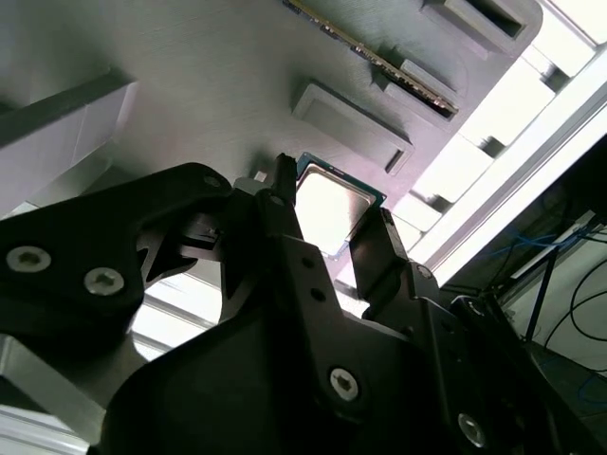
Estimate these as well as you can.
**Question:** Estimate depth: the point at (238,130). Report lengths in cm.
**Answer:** ~18.3 cm.

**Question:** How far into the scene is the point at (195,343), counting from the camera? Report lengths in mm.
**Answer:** ~67 mm.

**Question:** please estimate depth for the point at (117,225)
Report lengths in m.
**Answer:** ~0.079 m.

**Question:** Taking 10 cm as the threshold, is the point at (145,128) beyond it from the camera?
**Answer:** Yes.

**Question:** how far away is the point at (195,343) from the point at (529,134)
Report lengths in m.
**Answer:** ~0.194 m.

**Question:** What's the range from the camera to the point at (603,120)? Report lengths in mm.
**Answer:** ~184 mm.

